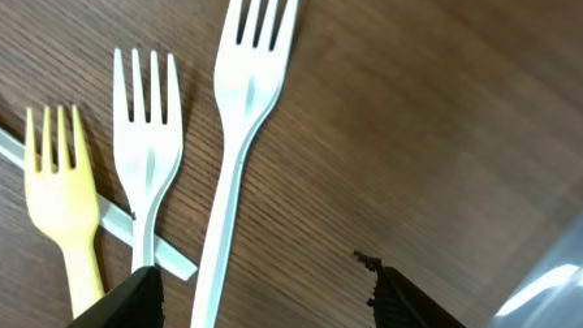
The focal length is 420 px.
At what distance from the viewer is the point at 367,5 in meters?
0.164

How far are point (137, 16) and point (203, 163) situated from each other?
0.207ft

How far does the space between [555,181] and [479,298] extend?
0.210 feet

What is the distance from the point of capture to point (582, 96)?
0.183 meters

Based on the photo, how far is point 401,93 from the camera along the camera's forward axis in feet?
0.569

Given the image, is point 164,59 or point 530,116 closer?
point 164,59

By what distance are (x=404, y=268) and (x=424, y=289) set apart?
15 mm

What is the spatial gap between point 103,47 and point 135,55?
0.044ft

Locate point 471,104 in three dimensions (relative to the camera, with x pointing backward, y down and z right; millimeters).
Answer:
(-179, -25, 75)

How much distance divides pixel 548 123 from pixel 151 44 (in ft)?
0.556

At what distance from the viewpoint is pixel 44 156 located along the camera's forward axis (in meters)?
0.156

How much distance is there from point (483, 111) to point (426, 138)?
0.027m

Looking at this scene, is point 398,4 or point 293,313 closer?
point 398,4

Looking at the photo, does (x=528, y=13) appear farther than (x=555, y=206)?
No

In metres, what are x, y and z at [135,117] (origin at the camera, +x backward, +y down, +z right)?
(-0.162, -0.018, -0.061)

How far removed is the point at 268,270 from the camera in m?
0.190

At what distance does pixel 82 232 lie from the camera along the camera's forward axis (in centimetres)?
16.5

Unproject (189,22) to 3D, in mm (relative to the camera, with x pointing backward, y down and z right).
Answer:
(-160, -55, -40)

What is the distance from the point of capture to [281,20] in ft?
0.526

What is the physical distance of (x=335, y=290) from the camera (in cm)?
19.6

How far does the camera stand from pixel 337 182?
0.181 meters
